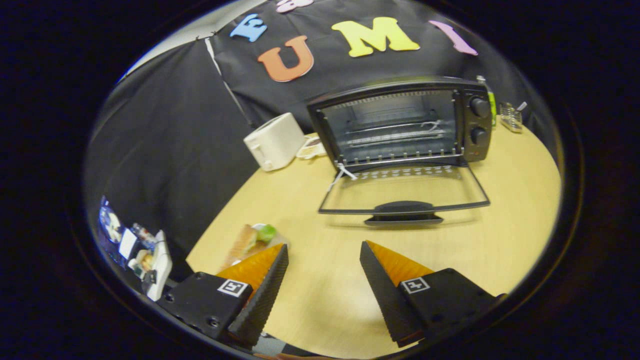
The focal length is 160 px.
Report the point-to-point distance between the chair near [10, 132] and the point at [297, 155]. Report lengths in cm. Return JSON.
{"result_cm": null}
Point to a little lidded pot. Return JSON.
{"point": null}
